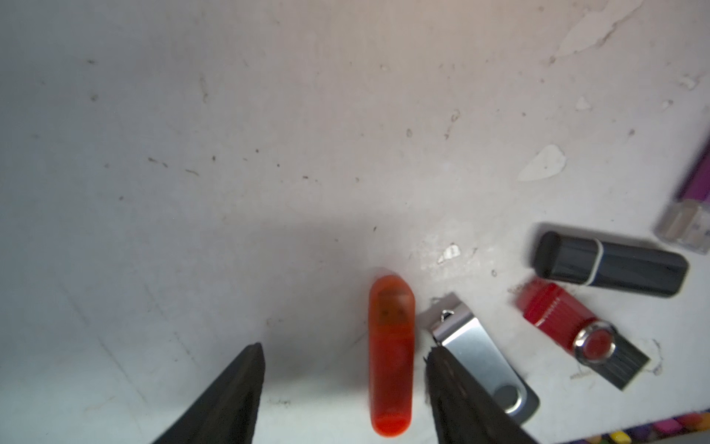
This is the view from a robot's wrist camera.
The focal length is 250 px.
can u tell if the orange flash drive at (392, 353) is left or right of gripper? right
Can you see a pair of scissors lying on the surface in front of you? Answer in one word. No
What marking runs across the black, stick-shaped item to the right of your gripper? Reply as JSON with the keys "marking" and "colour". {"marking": "band", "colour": "white"}
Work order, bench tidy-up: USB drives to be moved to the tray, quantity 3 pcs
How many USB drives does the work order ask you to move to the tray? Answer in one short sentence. The work order asks for 3 pcs.
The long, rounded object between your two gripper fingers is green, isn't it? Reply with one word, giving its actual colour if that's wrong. Orange
